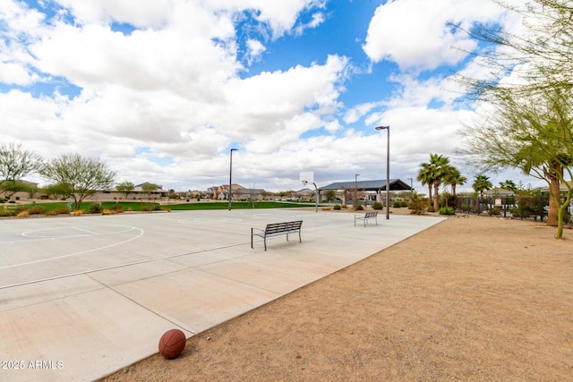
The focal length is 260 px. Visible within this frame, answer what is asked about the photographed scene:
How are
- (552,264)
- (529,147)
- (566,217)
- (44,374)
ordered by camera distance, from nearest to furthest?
(44,374), (552,264), (529,147), (566,217)

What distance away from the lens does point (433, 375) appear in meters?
2.72

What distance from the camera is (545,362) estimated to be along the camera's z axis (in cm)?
292

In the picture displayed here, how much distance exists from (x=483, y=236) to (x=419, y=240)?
4013mm

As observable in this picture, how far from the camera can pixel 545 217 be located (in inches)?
848

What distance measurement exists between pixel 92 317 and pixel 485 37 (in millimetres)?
8148

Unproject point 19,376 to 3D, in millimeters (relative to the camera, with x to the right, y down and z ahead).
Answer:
(-2767, 1919, 2664)

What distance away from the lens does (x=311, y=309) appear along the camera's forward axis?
435 centimetres

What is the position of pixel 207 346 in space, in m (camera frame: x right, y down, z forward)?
(-1.00, 1.97, 3.26)

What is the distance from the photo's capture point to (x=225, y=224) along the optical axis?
16.7m

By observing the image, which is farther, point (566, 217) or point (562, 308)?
point (566, 217)

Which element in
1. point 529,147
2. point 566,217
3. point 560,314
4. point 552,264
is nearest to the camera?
point 560,314

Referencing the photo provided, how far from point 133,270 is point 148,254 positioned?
5.95 ft

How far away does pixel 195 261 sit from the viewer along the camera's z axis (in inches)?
285

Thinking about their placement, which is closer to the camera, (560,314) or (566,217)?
(560,314)

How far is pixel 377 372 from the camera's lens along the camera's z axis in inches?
109

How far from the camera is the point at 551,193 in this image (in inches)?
572

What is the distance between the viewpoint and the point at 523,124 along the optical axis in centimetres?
984

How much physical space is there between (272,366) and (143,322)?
7.02 ft

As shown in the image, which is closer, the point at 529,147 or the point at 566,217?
the point at 529,147

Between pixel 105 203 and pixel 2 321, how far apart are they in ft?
221

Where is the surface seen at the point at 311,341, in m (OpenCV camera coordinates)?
(0.32, 1.97, 3.38)

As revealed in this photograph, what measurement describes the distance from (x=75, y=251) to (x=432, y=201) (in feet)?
138
